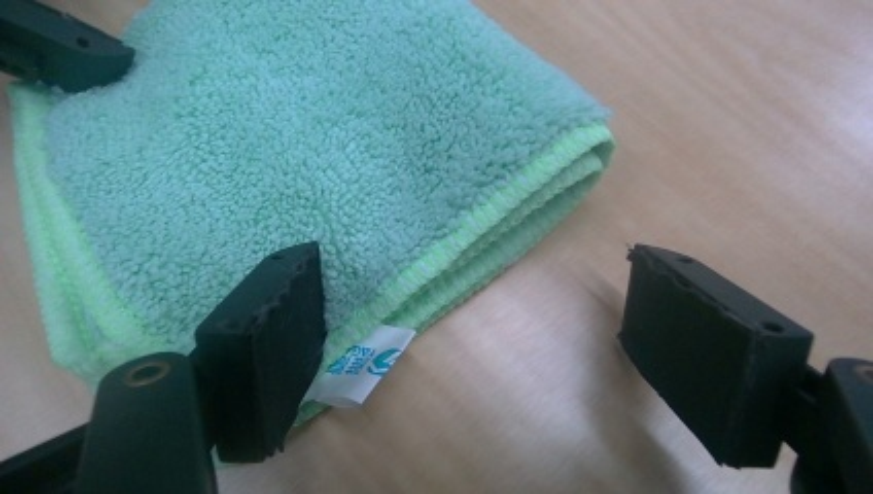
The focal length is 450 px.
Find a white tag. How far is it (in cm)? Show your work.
Location: (340, 387)
Edges: (327, 402), (404, 330)
Span in pixels = √((404 - 327)² + (402 - 330)²) = 105 px
Physical span ≈ 2.0 cm
Depth = focal length · physical span / span in pixels = 450 · 2.0 / 105 = 8.6 cm
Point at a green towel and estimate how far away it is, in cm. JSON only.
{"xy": [359, 126], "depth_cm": 10.0}
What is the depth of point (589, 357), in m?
0.103
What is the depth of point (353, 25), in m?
0.108
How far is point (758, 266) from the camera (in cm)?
11.1
